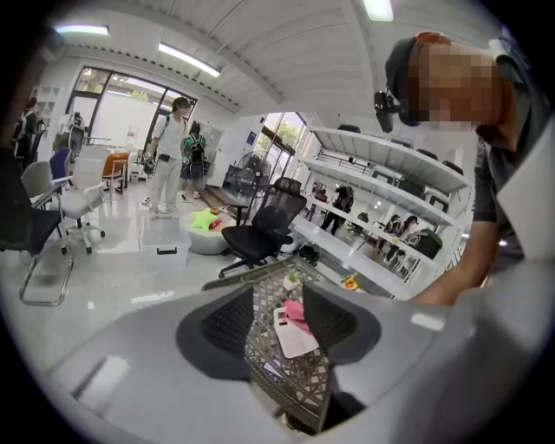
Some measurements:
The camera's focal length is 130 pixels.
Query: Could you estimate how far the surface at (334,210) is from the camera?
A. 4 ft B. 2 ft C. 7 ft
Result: A.
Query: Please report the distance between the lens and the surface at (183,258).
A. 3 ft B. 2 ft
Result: A.
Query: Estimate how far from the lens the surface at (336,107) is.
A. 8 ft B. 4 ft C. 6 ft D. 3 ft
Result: C.
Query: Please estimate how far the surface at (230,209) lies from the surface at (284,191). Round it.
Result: 6 ft.
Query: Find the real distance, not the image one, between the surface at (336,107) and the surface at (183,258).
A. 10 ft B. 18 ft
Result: A.
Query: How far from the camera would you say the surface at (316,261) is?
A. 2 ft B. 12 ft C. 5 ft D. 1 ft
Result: C.
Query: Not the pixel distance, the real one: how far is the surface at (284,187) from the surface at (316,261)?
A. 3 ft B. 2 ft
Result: A.
